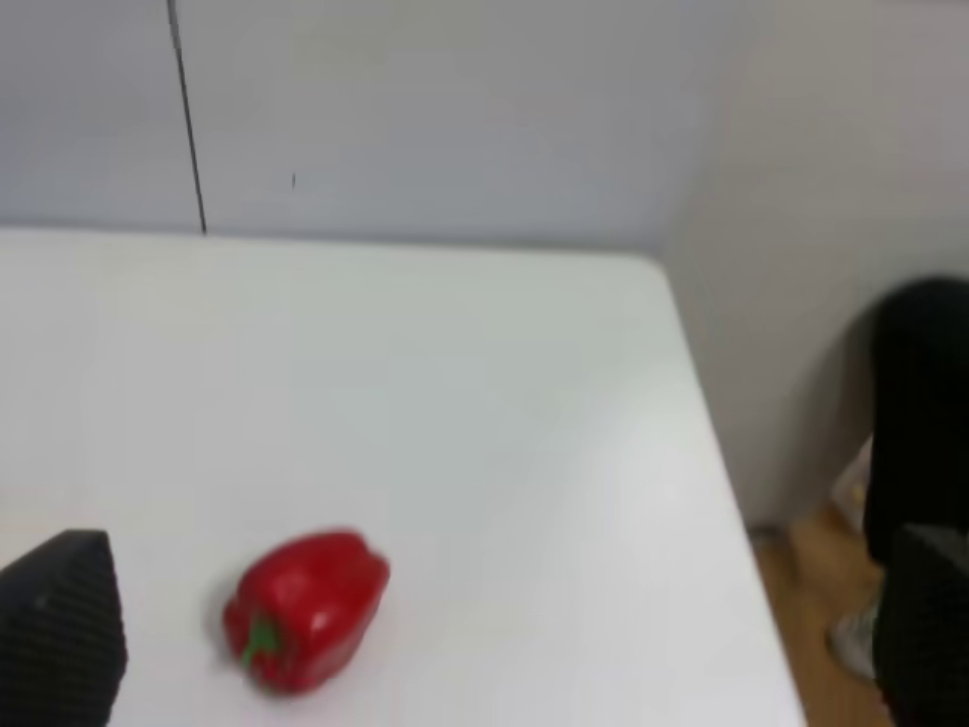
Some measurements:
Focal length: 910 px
<question>How wide is the pepper, so I know how far to open the claw? No need to be exact. Write numbers in words.</question>
<answer>Four inches</answer>
